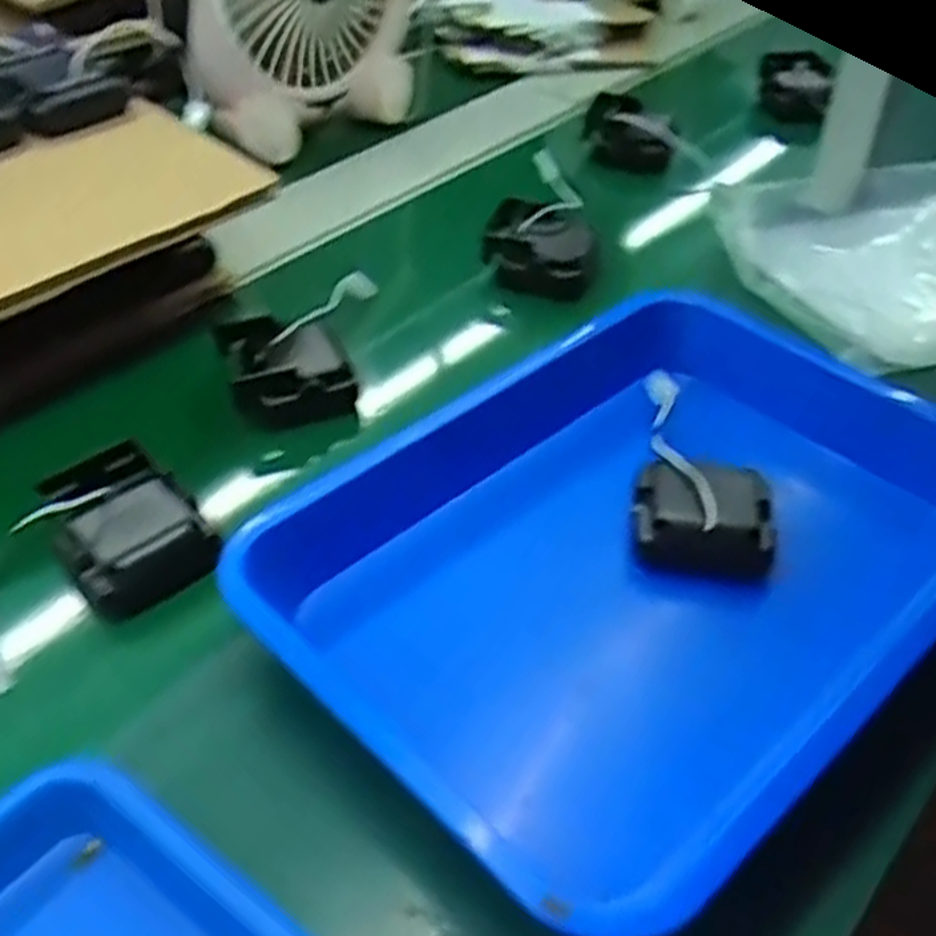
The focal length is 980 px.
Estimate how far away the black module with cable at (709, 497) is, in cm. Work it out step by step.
Opposite edges: (668, 374), (669, 573)
Physical size ≈ 11.0 cm
Apparent size = √((669 - 668)² + (573 - 374)²) = 199 px
Distance = focal length · physical size / apparent size = 980 · 11.0 / 199 = 54.2 cm
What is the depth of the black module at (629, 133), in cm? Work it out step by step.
Opposite edges: (581, 133), (676, 133)
Physical size ≈ 8.4 cm
Apparent size = 676 - 581 = 95 px
Distance = focal length · physical size / apparent size = 980 · 8.4 / 95 = 86.7 cm
